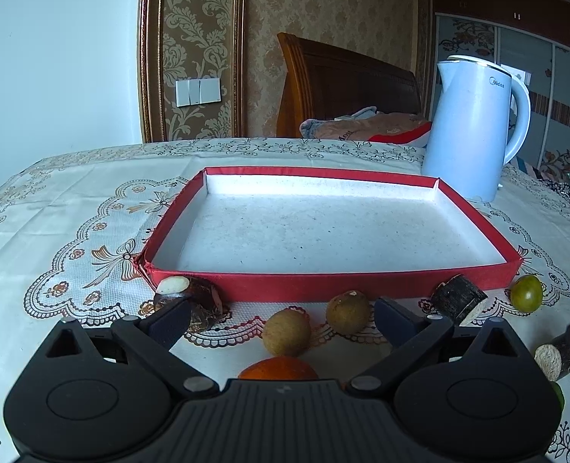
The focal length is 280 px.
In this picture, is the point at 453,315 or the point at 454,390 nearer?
the point at 454,390

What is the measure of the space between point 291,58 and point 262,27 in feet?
0.624

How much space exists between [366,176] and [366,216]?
0.065 metres

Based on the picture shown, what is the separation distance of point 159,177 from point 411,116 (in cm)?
184.0

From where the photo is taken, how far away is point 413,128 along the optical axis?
4.811 ft

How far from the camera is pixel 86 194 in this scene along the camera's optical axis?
13.70 inches

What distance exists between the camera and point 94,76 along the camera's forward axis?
620 millimetres

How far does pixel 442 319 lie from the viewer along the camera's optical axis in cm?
8.9

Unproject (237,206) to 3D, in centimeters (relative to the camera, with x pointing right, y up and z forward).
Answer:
(-5.3, 2.8, 32.2)

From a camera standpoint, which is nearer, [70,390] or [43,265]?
[70,390]

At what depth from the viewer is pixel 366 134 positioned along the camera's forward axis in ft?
3.583

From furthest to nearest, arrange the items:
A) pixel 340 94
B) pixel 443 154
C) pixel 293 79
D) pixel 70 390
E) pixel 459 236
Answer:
pixel 340 94, pixel 293 79, pixel 443 154, pixel 459 236, pixel 70 390

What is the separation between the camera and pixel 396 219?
311 millimetres

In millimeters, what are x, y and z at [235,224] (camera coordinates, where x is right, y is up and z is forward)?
(-51, 7, 289)

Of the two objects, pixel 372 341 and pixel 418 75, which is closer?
pixel 372 341

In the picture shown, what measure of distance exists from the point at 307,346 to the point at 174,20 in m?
0.967

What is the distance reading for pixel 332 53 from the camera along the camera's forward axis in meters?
1.261

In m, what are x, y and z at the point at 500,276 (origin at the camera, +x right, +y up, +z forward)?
(0.193, -0.040, 0.200)

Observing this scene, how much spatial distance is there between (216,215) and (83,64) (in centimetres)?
76.0

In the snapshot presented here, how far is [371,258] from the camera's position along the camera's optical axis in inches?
9.76

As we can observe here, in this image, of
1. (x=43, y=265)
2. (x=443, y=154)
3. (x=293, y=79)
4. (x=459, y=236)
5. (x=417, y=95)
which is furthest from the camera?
(x=417, y=95)

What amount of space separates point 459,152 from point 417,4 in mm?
2732

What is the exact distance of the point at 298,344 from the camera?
0.155 m
